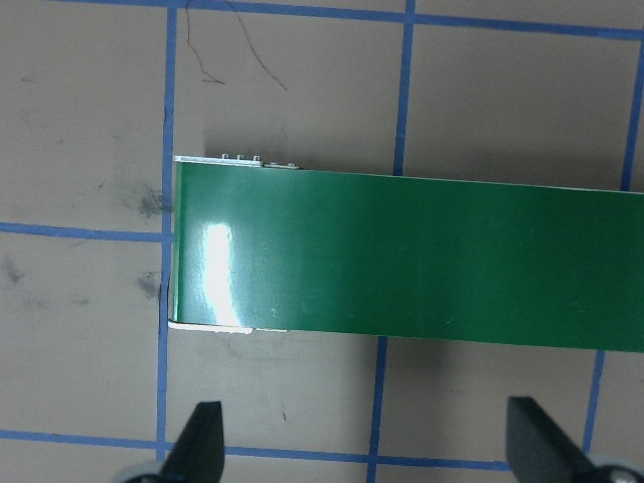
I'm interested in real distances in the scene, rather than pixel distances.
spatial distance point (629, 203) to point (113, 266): 51.9 cm
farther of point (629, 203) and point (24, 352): point (24, 352)
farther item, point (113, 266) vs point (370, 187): point (113, 266)
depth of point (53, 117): 48.6 cm
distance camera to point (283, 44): 47.7 cm
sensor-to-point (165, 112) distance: 48.5 cm
